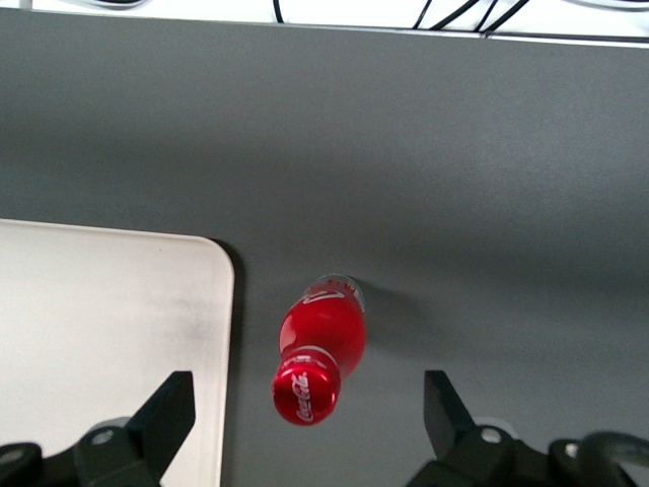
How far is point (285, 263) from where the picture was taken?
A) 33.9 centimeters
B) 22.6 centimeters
A) 33.9 centimeters
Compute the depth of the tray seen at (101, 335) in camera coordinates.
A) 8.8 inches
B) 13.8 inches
B) 13.8 inches
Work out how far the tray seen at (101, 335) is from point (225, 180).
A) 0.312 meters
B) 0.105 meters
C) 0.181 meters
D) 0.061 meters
C) 0.181 meters
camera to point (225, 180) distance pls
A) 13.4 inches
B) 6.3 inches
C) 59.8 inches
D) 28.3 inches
A) 13.4 inches
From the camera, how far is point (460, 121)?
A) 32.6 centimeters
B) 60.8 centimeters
A) 32.6 centimeters
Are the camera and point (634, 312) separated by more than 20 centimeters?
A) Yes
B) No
A) Yes
